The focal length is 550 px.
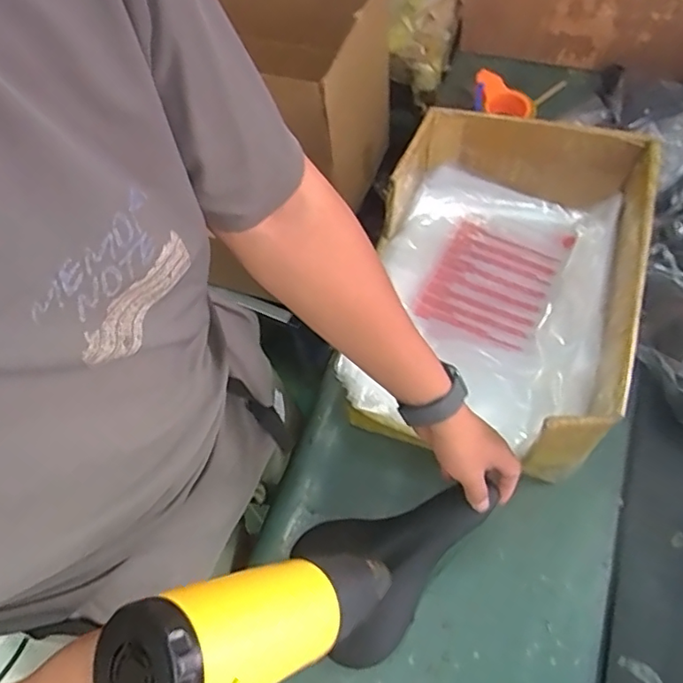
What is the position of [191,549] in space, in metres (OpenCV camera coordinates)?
(-0.149, 0.207, 0.543)

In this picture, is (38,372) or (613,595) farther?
(613,595)

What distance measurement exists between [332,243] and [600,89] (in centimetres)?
88.1

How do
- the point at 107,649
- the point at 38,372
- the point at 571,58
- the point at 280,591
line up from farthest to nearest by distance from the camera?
the point at 571,58, the point at 280,591, the point at 107,649, the point at 38,372

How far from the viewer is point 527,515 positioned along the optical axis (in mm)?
704

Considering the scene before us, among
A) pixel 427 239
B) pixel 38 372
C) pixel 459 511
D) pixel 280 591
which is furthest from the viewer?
pixel 427 239

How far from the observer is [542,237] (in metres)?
0.833

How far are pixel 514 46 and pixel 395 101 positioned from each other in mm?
279

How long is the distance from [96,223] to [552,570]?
0.651 m

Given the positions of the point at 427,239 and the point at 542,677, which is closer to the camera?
the point at 542,677

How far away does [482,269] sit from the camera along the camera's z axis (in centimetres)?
81.9

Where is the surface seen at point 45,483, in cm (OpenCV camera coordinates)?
(-15.7, 7.5, 28.9)

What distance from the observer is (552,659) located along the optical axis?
0.631 m

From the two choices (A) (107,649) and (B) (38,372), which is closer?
(B) (38,372)

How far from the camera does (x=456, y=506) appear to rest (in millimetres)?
601

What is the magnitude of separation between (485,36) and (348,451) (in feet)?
3.015

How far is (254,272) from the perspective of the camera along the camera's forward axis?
1.467ft

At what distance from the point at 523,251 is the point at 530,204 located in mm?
79

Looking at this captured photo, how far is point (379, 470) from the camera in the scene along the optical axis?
758 millimetres

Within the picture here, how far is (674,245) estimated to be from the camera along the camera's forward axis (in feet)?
2.729

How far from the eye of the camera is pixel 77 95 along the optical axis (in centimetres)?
22.9

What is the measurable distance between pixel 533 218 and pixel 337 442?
456mm

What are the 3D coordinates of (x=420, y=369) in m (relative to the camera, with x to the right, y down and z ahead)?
(0.072, 0.025, 0.495)
